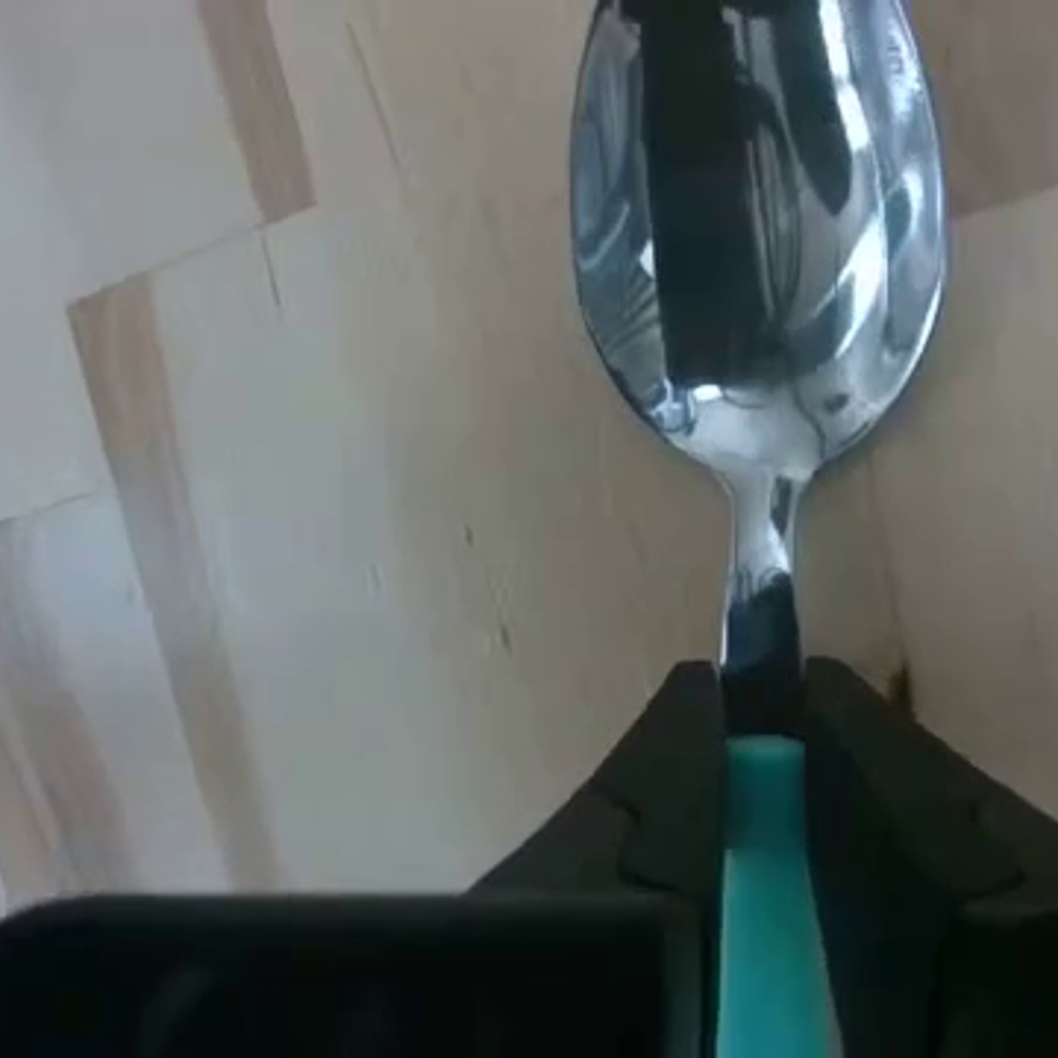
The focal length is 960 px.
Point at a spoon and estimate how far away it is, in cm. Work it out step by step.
Location: (759, 174)
Endpoints: (606, 367), (915, 367)
Size in the image = 915 - 606 = 309 px
Physical size ≈ 3.0 cm
Depth = focal length · physical size / size in the image = 960 · 3.0 / 309 = 9.3 cm
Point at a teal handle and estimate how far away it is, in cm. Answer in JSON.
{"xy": [771, 956], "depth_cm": 9.1}
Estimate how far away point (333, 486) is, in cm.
11.7
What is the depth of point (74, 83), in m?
0.120
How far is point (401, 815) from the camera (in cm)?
12.0
